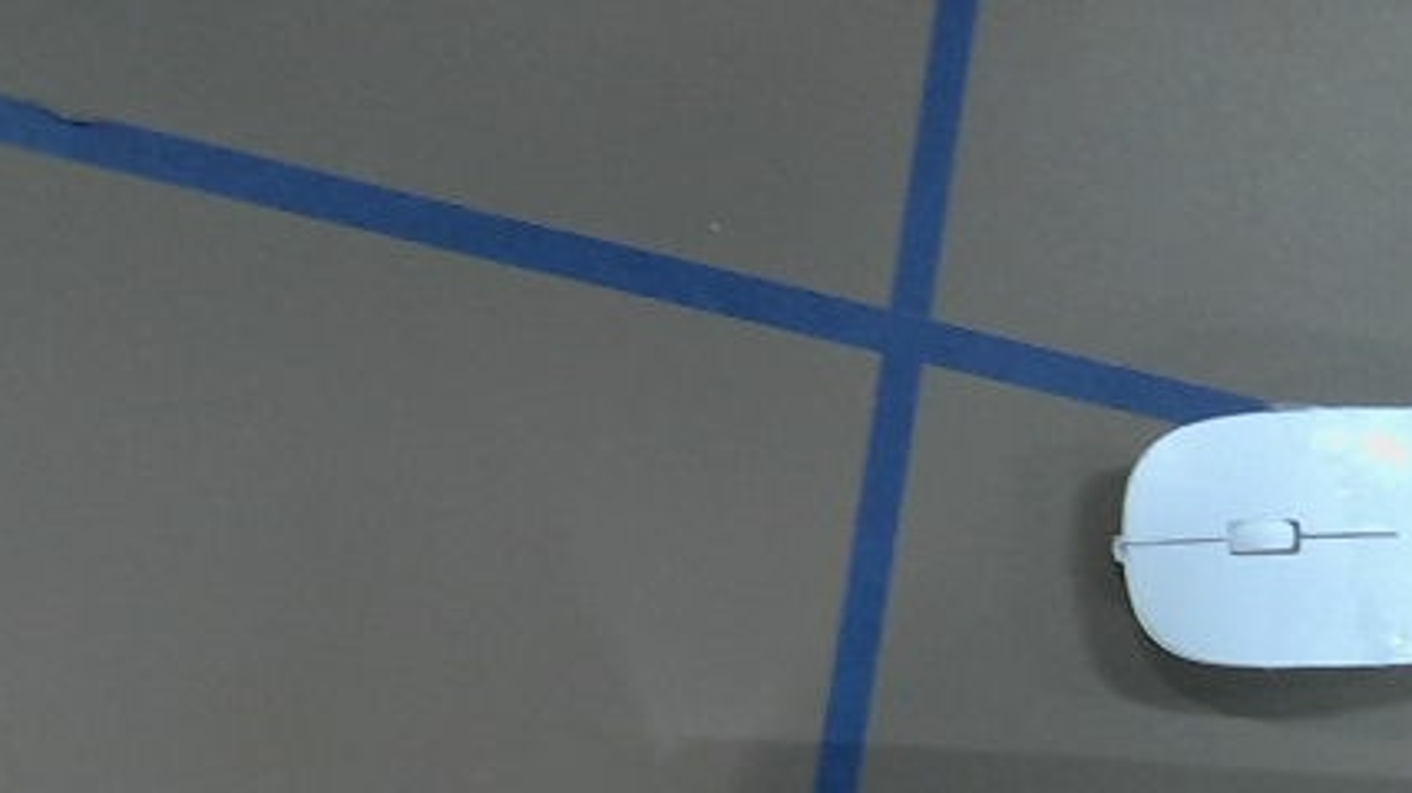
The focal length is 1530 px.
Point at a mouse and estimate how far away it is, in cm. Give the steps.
Location: (1291, 540)
Edges: (1337, 406), (1344, 664)
Size in the image = sqrt((1344 - 1337)^2 + (664 - 406)^2) = 258 px
Physical size: about 5.7 cm
Distance = focal length * physical size / size in the image = 1530 * 5.7 / 258 = 33.8 cm
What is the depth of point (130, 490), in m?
0.31
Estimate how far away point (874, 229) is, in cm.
34.4
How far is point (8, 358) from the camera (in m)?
0.30
